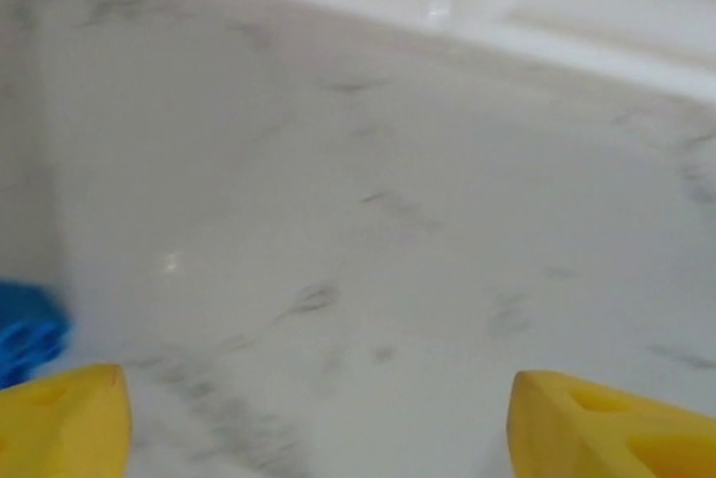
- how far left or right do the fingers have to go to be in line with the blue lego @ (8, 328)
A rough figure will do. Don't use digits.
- nine centimetres left
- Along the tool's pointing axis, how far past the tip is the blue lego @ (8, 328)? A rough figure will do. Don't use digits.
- eight centimetres
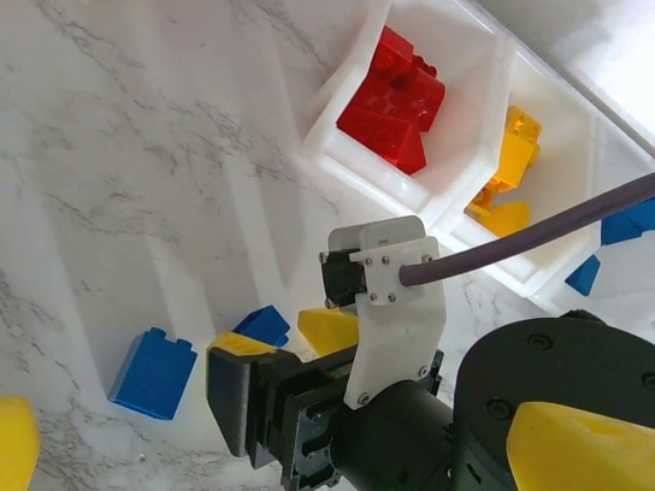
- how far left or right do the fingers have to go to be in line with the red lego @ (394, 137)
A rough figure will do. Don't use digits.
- nine centimetres right
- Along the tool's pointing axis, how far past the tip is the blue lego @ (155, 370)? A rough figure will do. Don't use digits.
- twelve centimetres
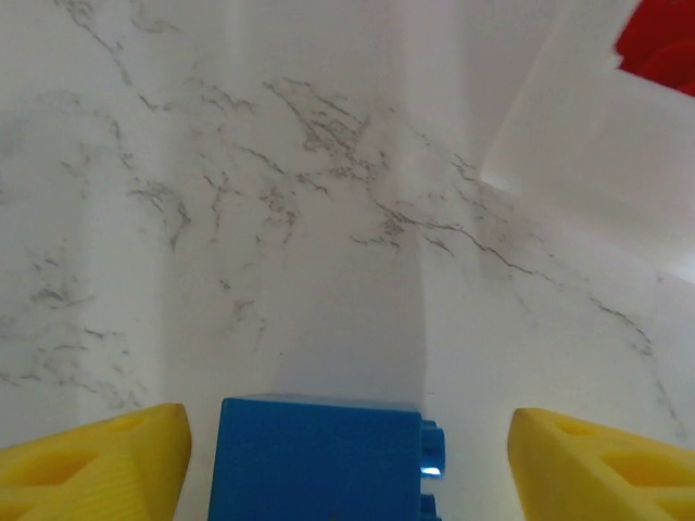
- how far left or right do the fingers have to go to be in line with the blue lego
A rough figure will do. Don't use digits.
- one centimetre left
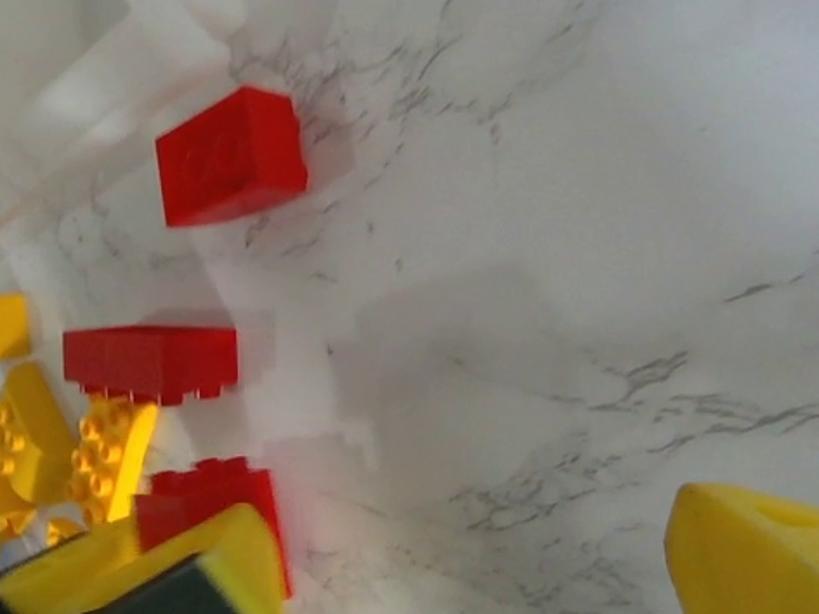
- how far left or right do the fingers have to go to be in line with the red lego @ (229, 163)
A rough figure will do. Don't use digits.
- three centimetres left
